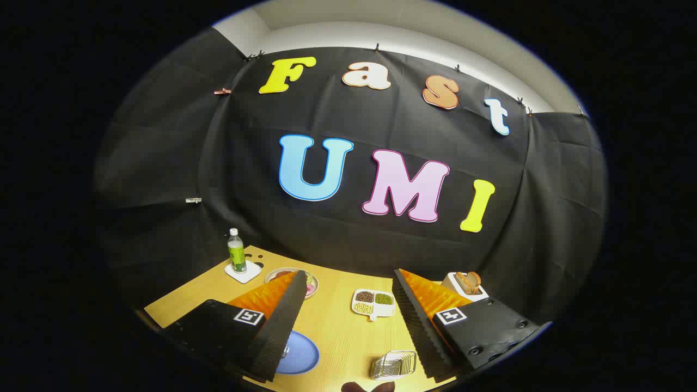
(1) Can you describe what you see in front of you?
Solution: I see a wooden table with a green-labelled bottle, a blue plate, a white divided dish of small colored pieces and a wire basket on it, with my two gripper fingers reaching in from below. Behind the table hangs a black cloth with large colorful letters spelling "Fast UMI".
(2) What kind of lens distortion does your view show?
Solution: Strong fisheye, with black corners
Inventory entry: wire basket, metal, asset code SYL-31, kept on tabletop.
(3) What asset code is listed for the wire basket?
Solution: SYL-31
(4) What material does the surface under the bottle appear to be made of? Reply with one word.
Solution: Wood
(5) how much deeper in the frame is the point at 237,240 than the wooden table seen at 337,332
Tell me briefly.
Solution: About 15.3 centimetres.
